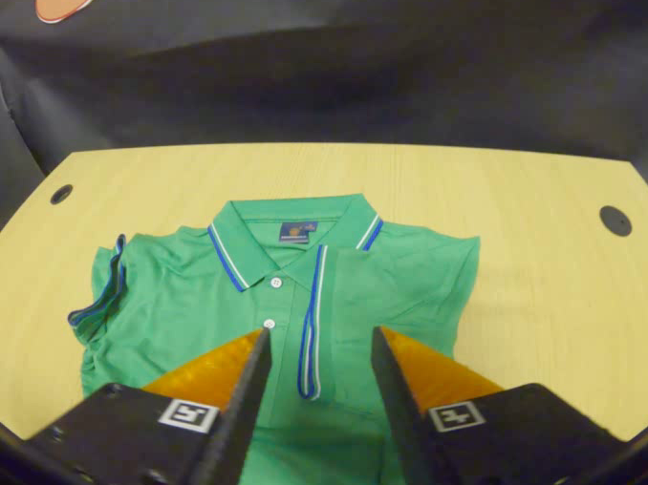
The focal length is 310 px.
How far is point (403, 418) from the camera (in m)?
0.075
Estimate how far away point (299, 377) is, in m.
0.177
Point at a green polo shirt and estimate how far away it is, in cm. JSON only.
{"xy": [302, 267], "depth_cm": 24.6}
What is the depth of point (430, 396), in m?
0.077
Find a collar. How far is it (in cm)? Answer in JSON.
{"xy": [247, 263], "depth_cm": 25.5}
